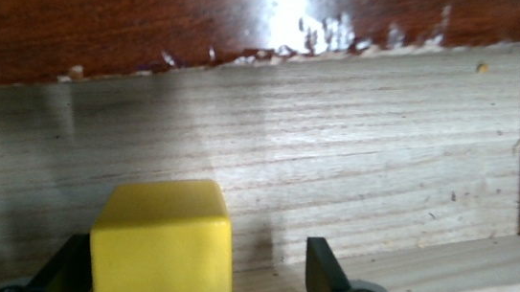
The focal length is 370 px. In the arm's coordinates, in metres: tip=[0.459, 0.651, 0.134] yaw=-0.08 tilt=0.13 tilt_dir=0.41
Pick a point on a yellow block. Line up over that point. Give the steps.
Yellow block: pixel (162, 258)
Spot straight below the gripper: (203, 246)
Offset right in the picture ≈ -0.016 m
Offset up in the picture ≈ 0.010 m, ignoring height (the point only appears below the landing spot because of the viewpoint)
Picture right, in the arm's axes = (cos(yaw), sin(yaw)) = (cos(-0.08), sin(-0.08)) = (0.997, -0.080)
Picture up, in the arm's axes = (-sin(yaw), cos(yaw)) = (0.080, 0.997)
Move = offset right * picture right + offset up * picture up = -0.016 * (0.997, -0.080) + 0.010 * (0.080, 0.997) = (-0.015, 0.011) m
Goal = tip + move = (0.459, 0.651) + (-0.015, 0.011) = (0.444, 0.662) m
Length of the move = sqrt((-0.015)^2 + 0.011^2) = 0.019 m
Lined up to begin with (within 0.02 m)? 0.019 < 0.02, so yes
